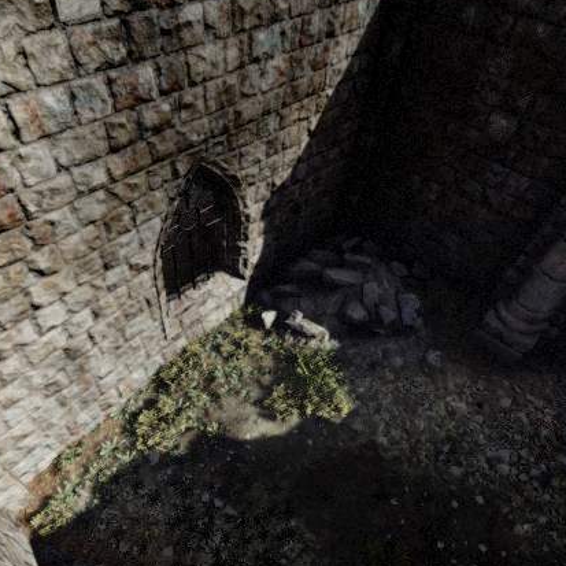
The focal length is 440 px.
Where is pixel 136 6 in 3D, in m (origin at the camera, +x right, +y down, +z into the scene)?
(-1.40, -2.61, 4.29)

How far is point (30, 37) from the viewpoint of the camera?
3746mm

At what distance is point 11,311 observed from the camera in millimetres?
4978

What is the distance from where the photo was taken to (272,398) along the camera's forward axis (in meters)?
7.93

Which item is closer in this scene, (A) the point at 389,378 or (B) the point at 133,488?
(B) the point at 133,488

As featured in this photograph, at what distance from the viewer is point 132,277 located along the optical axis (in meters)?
6.33

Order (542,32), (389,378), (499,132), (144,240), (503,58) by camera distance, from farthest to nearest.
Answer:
(389,378) → (499,132) → (503,58) → (542,32) → (144,240)

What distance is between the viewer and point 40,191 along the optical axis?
4.45 meters

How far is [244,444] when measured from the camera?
7.48 meters

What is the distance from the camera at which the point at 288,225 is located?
29.9ft

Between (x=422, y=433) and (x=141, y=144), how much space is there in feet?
21.7

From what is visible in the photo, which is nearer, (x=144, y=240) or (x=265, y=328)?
(x=144, y=240)

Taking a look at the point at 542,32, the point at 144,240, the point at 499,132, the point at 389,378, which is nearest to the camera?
the point at 144,240

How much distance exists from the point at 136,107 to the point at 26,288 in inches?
94.3

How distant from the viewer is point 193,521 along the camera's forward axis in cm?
656

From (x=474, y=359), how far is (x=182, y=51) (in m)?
7.67

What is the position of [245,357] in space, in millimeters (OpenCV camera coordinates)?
(-743, 1487, 8567)

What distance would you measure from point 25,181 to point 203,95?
7.64ft

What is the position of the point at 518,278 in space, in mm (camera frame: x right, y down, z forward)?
(4410, -45, 8397)

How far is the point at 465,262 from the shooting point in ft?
30.9

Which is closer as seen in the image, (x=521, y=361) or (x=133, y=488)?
(x=133, y=488)

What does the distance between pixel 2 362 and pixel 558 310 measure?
9.02m

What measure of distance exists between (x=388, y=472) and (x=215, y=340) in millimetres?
4026
